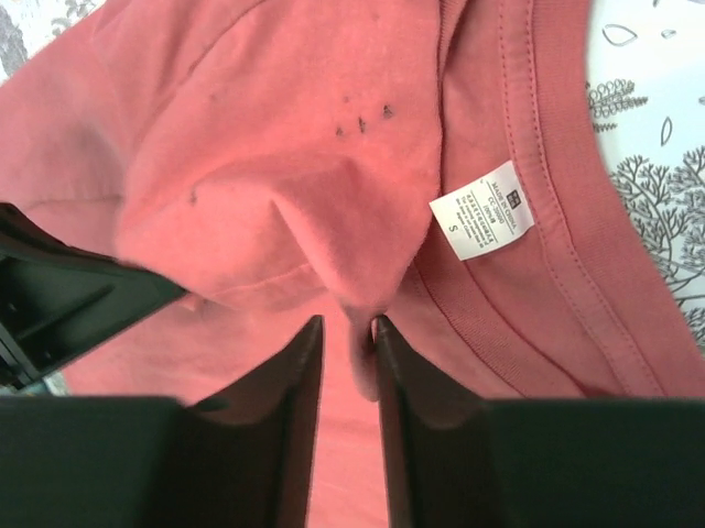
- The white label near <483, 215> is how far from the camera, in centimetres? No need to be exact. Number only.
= 15
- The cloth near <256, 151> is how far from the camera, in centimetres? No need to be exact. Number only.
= 21
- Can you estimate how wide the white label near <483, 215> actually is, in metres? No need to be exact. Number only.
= 0.03
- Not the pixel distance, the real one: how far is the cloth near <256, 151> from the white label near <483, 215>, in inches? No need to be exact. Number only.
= 5
